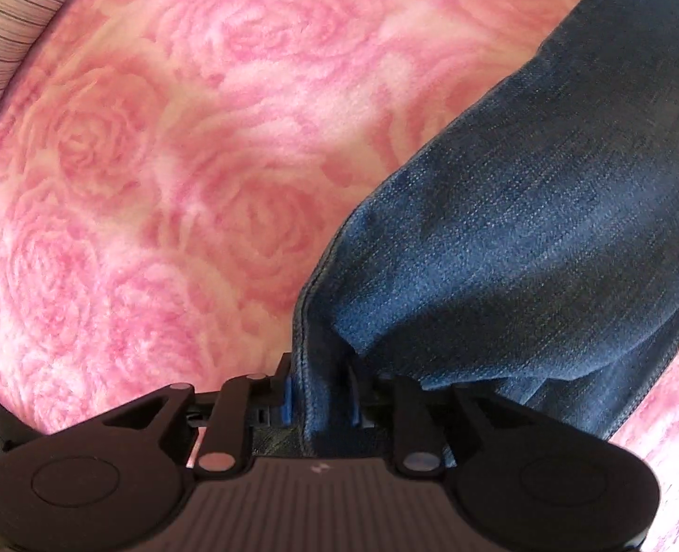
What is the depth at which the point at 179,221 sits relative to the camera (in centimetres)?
14.8

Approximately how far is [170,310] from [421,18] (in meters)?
0.19

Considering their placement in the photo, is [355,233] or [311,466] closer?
[311,466]

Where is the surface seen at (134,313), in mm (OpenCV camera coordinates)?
(-102, 18, 151)

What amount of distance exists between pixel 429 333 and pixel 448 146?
73 millimetres

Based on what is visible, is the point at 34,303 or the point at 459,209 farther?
the point at 34,303

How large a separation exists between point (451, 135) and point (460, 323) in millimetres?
73

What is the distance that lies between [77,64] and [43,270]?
5.58 inches

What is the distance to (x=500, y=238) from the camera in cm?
11.9

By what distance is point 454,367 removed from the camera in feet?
0.41

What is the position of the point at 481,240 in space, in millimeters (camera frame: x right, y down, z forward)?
(53, -13, 120)

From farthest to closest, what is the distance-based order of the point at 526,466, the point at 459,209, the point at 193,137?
the point at 193,137
the point at 459,209
the point at 526,466

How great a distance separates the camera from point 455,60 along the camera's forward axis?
0.458 feet

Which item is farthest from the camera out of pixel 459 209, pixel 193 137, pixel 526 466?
pixel 193 137

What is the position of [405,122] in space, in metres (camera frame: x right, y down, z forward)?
(0.031, -0.070, 0.145)

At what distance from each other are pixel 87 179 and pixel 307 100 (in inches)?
5.09

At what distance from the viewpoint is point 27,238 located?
15.6 centimetres

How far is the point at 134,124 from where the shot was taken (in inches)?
5.96

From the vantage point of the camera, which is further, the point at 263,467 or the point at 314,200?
the point at 314,200

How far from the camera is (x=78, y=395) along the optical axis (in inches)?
6.32

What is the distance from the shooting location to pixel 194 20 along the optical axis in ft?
0.48

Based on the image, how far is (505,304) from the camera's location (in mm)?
121

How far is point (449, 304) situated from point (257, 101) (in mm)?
127
